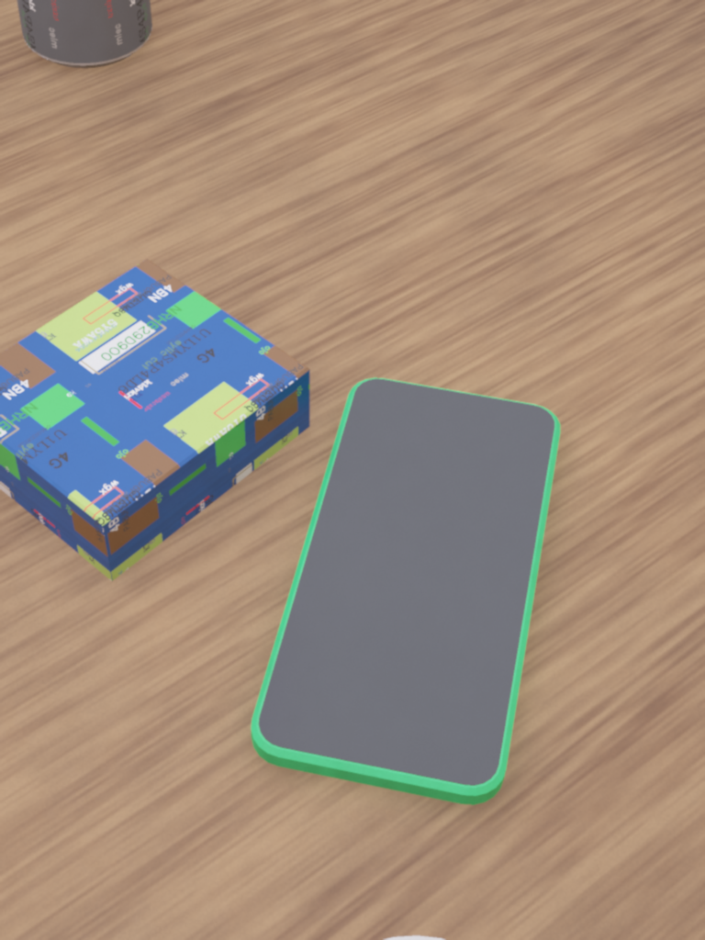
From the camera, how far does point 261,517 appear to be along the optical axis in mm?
436

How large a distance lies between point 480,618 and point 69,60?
12.09 inches

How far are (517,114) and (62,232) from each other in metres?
0.186

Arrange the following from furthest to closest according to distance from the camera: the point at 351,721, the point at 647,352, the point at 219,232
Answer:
the point at 219,232 → the point at 647,352 → the point at 351,721

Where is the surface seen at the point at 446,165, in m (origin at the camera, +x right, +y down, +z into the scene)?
(0.036, -0.116, 0.549)

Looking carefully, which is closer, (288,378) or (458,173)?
(288,378)

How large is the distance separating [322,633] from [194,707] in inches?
1.59

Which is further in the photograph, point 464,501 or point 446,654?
point 464,501

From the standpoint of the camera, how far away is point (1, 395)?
1.404 ft

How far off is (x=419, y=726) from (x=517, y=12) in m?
0.360

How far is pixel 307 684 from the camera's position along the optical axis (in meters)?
0.388

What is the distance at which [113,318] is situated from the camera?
0.450 m

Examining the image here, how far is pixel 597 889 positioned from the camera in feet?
1.186

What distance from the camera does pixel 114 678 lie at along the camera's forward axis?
0.398m

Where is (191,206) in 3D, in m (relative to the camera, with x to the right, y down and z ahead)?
(-0.059, -0.097, 0.530)

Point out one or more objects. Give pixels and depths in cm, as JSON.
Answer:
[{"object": "box", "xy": [140, 414], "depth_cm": 42.4}]

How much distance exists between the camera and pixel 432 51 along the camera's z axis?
0.598 m

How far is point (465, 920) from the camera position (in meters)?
0.355
